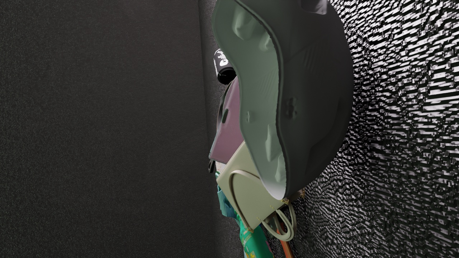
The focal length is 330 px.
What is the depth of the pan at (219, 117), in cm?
112.7
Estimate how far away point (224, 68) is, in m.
1.21
